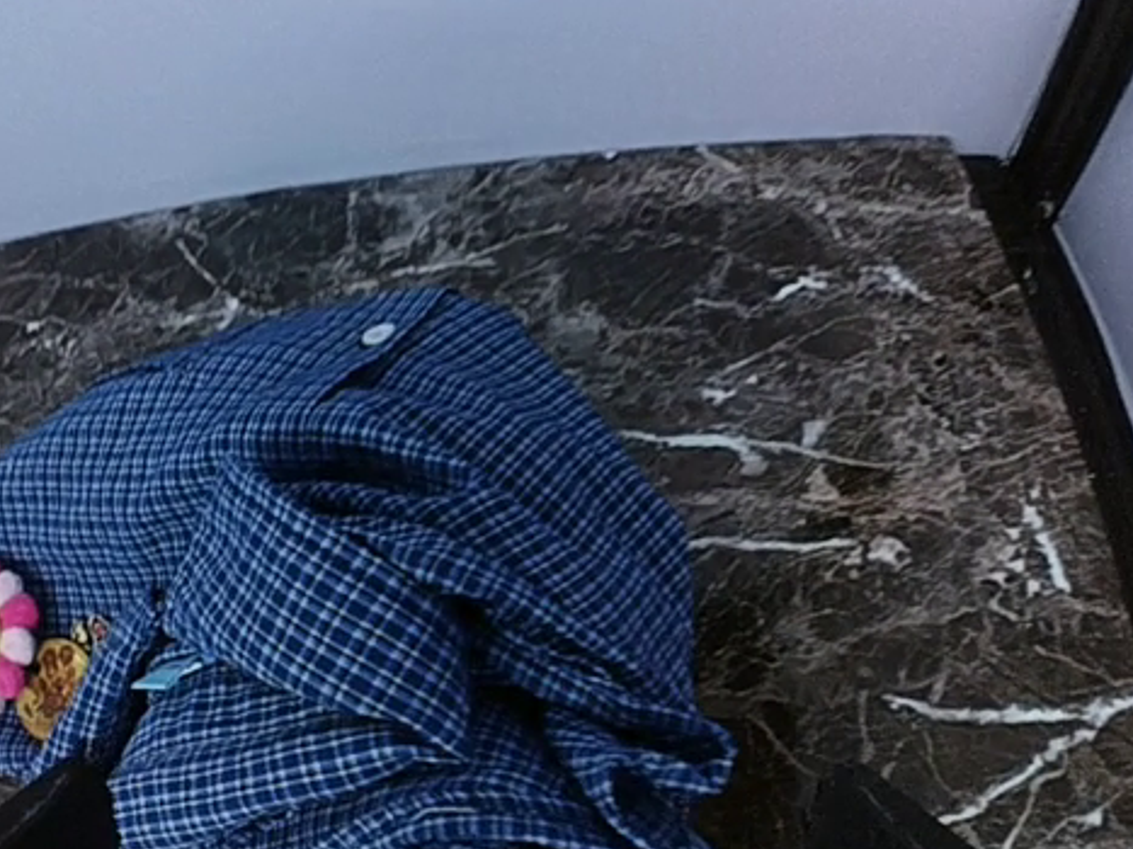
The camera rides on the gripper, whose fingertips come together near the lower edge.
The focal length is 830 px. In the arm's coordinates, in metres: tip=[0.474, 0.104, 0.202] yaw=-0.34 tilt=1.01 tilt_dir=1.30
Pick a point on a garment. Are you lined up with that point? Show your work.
Garment: at (440, 745)
Where the gripper would land if it went straight down: (508, 837)
Error right in the picture: about -0.016 m
Error up in the picture: about 0.022 m
Picture right, in the arm's axes = (cos(yaw), sin(yaw)) = (cos(-0.34), sin(-0.34)) = (0.943, -0.333)
Picture up, in the arm's axes = (-sin(yaw), cos(yaw)) = (0.333, 0.943)
Move = error right * picture right + error up * picture up = -0.016 * (0.943, -0.333) + 0.022 * (0.333, 0.943) = (-0.008, 0.026) m
Target = tip + move = (0.474, 0.104) + (-0.008, 0.026) = (0.466, 0.130) m
Distance to move = sqrt((-0.008)^2 + 0.026^2) = 0.027 m
Lined up (within 0.02 m)? 0.027 >= 0.02, so no
